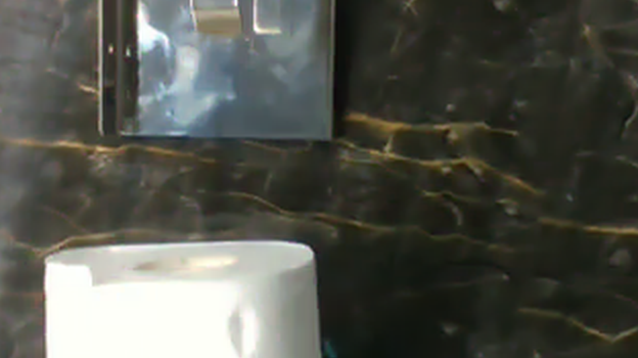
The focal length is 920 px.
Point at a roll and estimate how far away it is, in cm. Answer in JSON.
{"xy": [187, 311], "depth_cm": 31.6}
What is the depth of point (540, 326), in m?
0.41
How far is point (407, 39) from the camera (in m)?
0.41
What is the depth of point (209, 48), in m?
0.41
